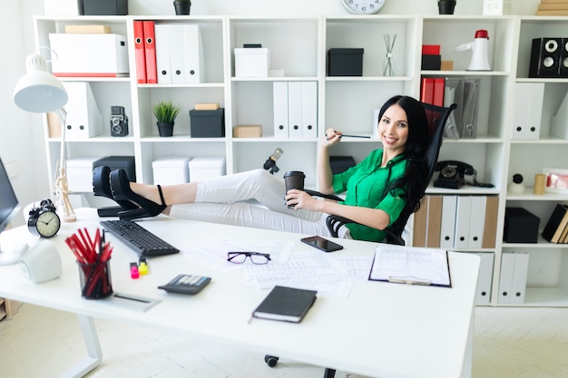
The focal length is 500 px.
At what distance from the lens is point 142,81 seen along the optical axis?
129 inches

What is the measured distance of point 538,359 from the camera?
2752 millimetres

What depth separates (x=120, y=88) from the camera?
3598mm

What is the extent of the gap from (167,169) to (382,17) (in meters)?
1.71

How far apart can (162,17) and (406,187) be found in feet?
6.33

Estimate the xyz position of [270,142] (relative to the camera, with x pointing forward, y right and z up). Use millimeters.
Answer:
(3652, -95, 335)

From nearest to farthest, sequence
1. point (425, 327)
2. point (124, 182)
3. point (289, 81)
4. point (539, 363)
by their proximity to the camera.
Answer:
point (425, 327) → point (124, 182) → point (539, 363) → point (289, 81)

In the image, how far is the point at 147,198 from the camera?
90.5 inches

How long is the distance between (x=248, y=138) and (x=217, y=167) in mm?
282

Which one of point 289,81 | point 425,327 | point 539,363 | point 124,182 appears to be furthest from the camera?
point 289,81

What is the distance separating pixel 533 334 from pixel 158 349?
2.22 m

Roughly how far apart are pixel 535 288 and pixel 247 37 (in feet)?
9.11

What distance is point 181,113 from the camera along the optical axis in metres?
3.63

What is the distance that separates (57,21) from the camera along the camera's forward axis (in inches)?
134

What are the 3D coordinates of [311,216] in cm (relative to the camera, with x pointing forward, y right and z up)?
(278, 15, -15)

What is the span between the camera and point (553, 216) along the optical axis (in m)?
3.50

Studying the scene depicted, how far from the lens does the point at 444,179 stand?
341cm

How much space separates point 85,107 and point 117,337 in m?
1.49

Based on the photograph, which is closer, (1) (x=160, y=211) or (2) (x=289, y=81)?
(1) (x=160, y=211)

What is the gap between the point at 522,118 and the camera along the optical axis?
325 cm

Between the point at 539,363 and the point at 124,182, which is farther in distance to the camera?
the point at 539,363

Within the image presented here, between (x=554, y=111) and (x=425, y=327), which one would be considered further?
(x=554, y=111)

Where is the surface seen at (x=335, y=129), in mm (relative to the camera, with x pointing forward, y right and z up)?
(3627, 369, 431)
